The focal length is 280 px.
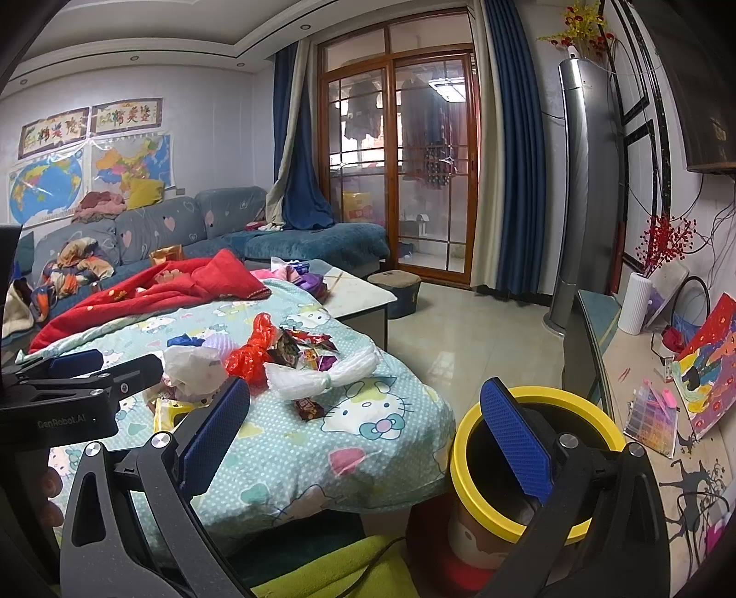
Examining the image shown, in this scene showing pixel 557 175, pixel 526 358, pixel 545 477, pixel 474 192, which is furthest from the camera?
pixel 474 192

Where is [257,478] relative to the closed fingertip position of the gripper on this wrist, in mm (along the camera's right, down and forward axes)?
(-104, 131, 87)

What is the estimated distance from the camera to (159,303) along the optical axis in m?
0.565

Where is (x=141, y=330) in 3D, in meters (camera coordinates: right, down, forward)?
(-0.509, 0.065, 0.491)

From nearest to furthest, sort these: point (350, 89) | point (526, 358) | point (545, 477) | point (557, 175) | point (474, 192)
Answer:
point (545, 477) → point (526, 358) → point (557, 175) → point (474, 192) → point (350, 89)

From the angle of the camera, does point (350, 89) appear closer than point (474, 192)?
No

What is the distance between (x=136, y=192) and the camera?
6.354ft

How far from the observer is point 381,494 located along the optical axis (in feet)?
0.846

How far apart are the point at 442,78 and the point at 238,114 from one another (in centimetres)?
252.1

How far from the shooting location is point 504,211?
1712 millimetres

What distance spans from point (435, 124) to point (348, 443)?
8.533ft

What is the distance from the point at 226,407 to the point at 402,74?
294.1 cm

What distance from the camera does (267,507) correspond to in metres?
0.194

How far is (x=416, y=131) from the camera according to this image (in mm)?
2221

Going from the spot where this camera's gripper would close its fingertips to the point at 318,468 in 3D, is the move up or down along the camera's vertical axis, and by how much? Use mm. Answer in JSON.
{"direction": "down", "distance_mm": 122}

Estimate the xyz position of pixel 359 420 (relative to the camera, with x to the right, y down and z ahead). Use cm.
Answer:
(-0.8, 12.9, 29.0)

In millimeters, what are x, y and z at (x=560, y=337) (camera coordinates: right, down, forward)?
(1225, 222, 1459)

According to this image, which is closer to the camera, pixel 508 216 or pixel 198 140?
pixel 508 216

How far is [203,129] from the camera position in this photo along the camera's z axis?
243.8cm

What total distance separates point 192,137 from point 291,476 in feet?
11.551

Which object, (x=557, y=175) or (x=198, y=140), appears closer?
(x=557, y=175)

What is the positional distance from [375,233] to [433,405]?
2203 mm

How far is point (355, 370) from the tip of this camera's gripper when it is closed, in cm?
20.1

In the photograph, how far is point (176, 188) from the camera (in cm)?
238.7

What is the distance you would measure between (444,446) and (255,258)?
7.039 feet

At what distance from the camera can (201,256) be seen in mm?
2019

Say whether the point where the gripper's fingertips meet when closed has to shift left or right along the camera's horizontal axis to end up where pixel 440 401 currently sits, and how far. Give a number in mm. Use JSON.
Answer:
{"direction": "right", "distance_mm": 94}
